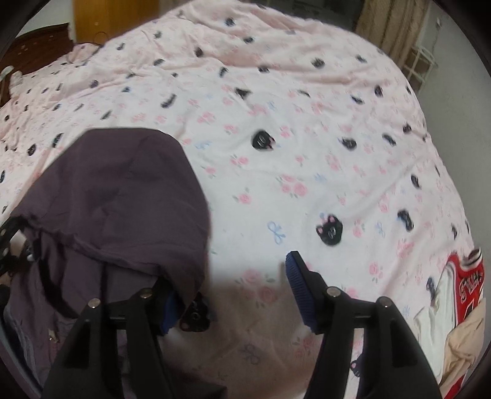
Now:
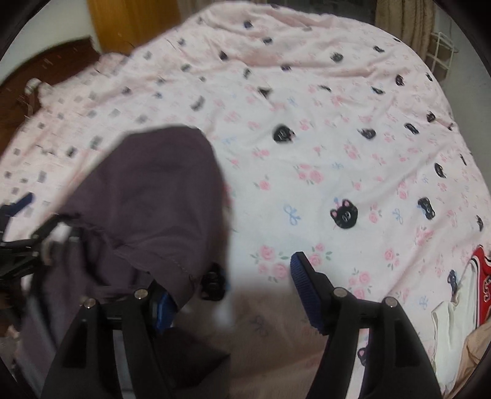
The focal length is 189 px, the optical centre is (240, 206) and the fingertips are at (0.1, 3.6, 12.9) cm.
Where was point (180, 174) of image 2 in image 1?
[151, 179]
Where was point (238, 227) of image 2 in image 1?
[218, 248]
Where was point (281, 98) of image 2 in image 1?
[260, 101]
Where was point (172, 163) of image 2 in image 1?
[140, 166]
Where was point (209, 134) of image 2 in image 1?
[180, 137]
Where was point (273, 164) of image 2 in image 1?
[253, 174]
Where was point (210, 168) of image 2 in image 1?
[186, 175]
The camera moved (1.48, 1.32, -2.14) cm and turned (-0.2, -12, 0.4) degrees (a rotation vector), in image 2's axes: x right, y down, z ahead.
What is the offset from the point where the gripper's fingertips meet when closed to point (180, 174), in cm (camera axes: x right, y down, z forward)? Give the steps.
Match in image 1: (151, 179)
Lens distortion: too large to triangulate
Estimated depth ≈ 16.2 cm
Right of the camera ≈ -5.3 cm
Down from the camera ≈ -2.9 cm
Offset = (right, down, depth) - fingertips = (-5.3, -2.9, 16.2) - (0.1, 3.6, 12.9) = (-5.4, -6.5, 3.3) cm
Would the fingertips close on that exact spot? no
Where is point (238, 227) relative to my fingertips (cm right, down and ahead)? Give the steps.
Match in image 1: (218, 248)
Lens distortion: small
With the camera's turn undone = (218, 248) rotated by (0.2, 12, -0.4) degrees = (258, 247)
Shift in x = 258 - 238 = 20 px
Pixels from centre = 258 - 240 = 18 px
Depth = (focal length · move right - pixels from centre · move ahead) / shift = (189 · 1.48 - 18 · (-2.14)) / 20 = (279.72 - (-38.52)) / 20 = 318.24 / 20 = 15.9 cm
Right of the camera = (x - centre x) · depth / focal length = (238 - 240) · 15.9 / 189 = -0.2 cm
Down from the camera = (y - centre y) · depth / focal length = (227 - 206) · 15.9 / 189 = 1.8 cm
Offset = (right, down, depth) - fingertips = (-0.2, 1.8, 15.9) - (0.1, 3.6, 12.9) = (-0.3, -1.8, 3.0) cm
Would the fingertips close on that exact spot? no
